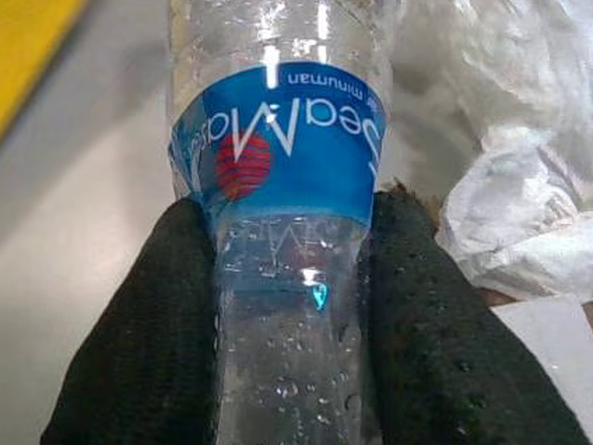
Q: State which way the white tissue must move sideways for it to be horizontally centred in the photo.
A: left
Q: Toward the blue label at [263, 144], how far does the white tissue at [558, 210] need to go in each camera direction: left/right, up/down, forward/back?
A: 0.060 m left, 0.011 m up, 0.028 m back
